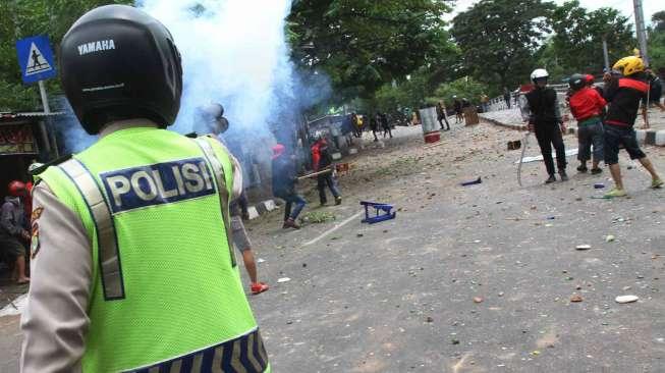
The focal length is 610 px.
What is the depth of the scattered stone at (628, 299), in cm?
448.0
